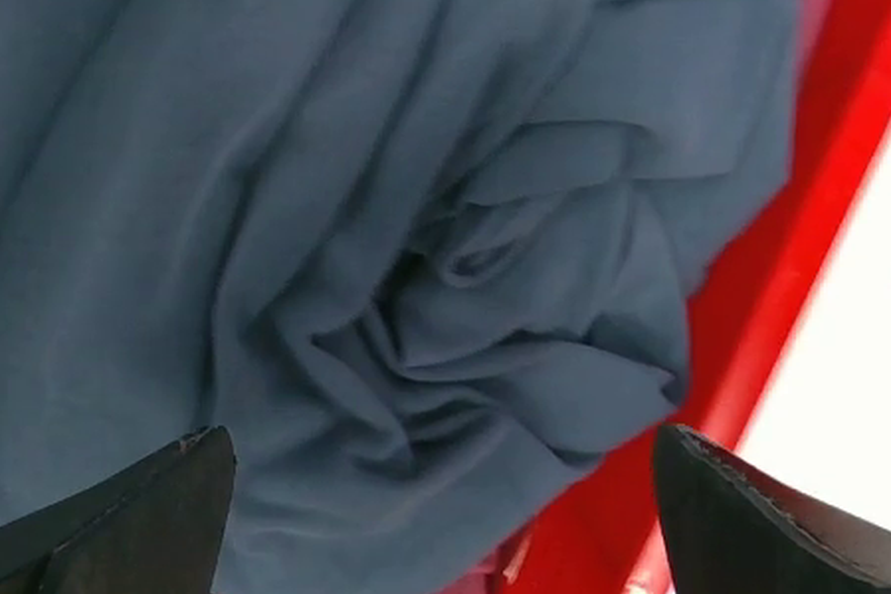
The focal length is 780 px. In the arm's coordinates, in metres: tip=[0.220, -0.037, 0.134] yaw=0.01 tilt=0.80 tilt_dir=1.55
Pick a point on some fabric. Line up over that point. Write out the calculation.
Fabric: at (359, 173)
Where the gripper would land: (435, 414)
Gap right in the image: about -0.014 m
Gap up in the image: about 0.052 m
Image right, in the arm's axes = (cos(yaw), sin(yaw)) = (cos(0.01), sin(0.01)) = (1.000, 0.010)
Image up, in the arm's axes = (-sin(yaw), cos(yaw)) = (-0.010, 1.000)
Move = gap right * image right + gap up * image up = -0.014 * (1.000, 0.010) + 0.052 * (-0.010, 1.000) = (-0.015, 0.052) m
New position = tip + move = (0.220, -0.037) + (-0.015, 0.052) = (0.205, 0.015) m
Distance to move = sqrt((-0.015)^2 + 0.052^2) = 0.054 m
Lined up before moving (within 0.02 m)? 0.054 >= 0.02, so no
